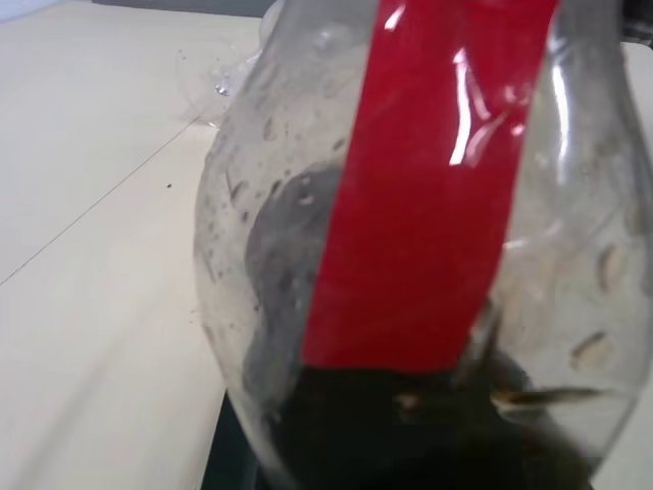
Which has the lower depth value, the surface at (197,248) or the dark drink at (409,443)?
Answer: the dark drink at (409,443)
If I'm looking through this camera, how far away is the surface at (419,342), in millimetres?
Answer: 78 millimetres
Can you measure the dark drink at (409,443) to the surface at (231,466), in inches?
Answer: 1.4 inches
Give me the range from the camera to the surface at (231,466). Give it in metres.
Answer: 0.074 metres
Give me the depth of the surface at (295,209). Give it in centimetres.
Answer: 12.7 centimetres
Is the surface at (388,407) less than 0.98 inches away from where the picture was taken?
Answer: no
